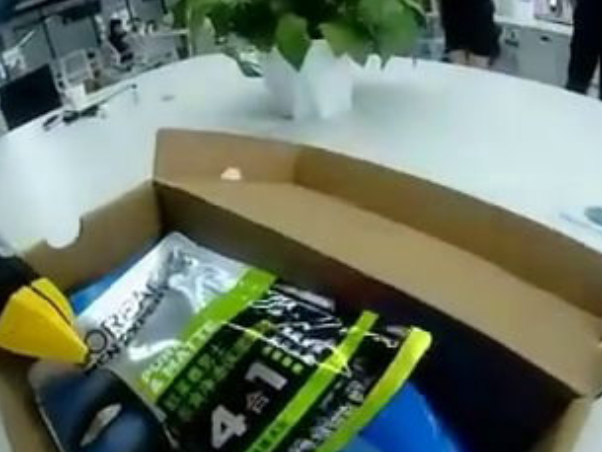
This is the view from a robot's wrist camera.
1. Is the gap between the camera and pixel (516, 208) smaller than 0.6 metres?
yes
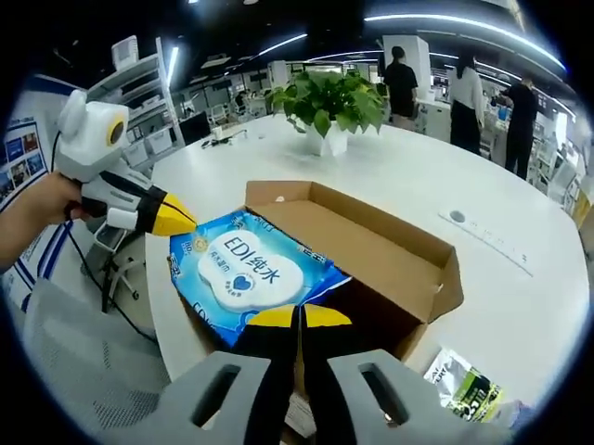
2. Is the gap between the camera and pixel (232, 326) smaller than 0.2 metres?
yes
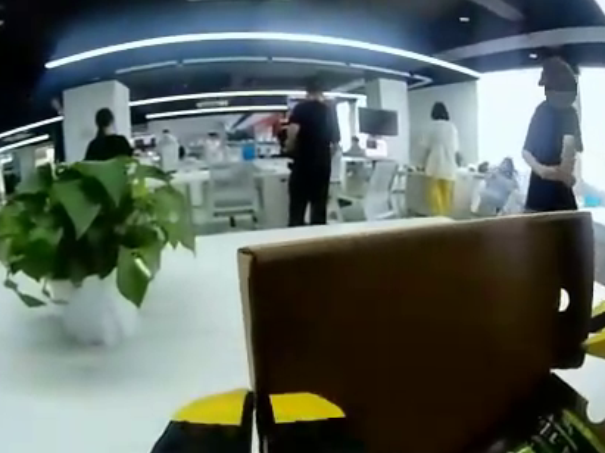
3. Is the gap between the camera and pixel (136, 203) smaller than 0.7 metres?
yes
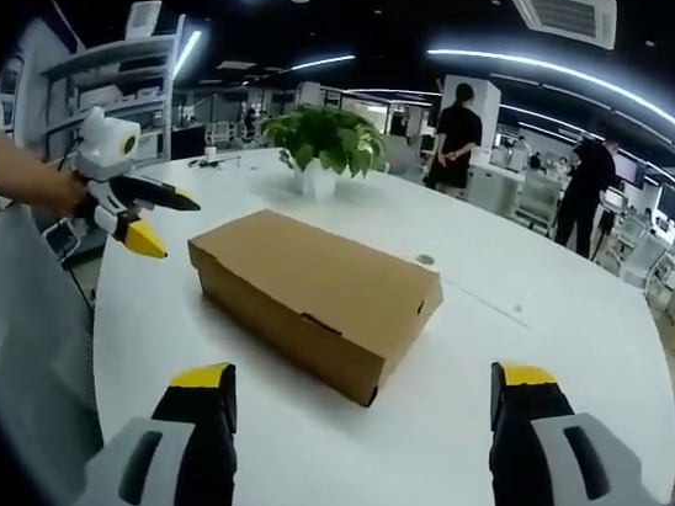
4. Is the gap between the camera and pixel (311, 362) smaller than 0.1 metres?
no
